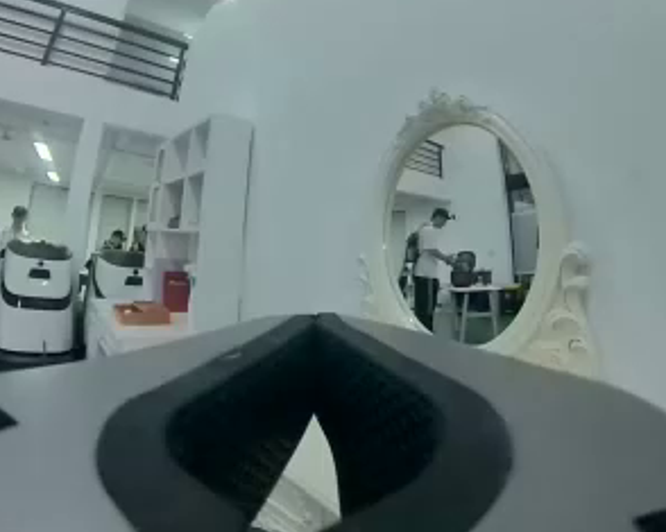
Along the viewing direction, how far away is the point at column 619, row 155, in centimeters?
56.9 centimeters, roughly.
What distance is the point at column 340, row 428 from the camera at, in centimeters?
The camera is 11.0 centimeters from the point at column 340, row 428.
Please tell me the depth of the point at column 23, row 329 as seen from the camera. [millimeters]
About 2210 millimeters from the camera.
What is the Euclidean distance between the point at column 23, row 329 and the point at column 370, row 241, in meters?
I get 2.800 meters.
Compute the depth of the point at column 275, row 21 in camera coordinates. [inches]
It's roughly 67.0 inches from the lens.
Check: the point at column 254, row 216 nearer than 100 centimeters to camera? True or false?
False.
